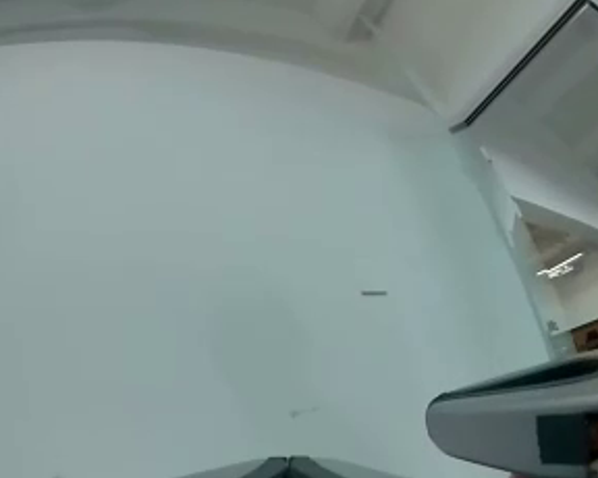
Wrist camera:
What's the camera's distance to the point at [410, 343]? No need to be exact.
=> Roughly 31 inches.
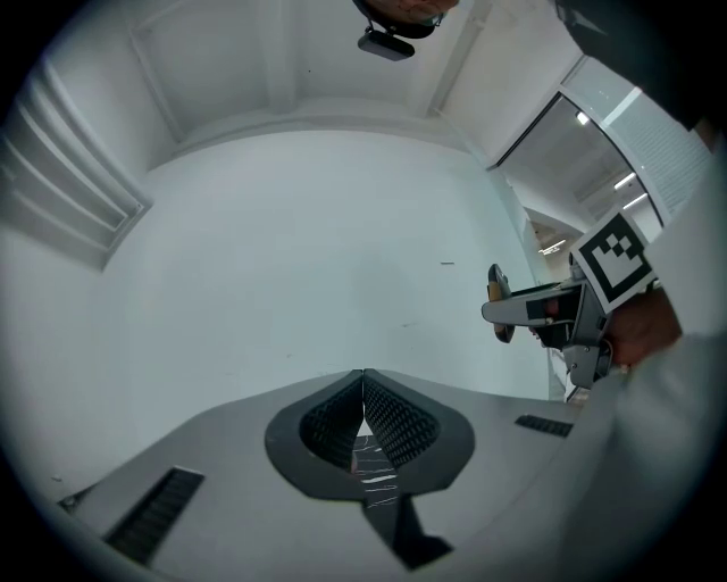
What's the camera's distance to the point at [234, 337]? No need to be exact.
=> Roughly 23 inches.
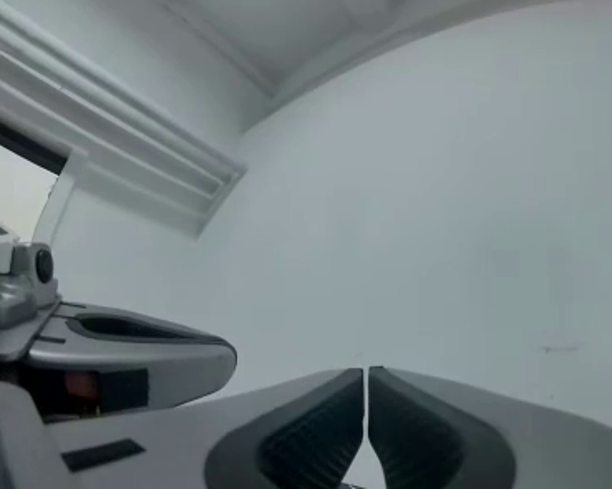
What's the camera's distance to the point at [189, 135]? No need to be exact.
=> Roughly 51 inches.
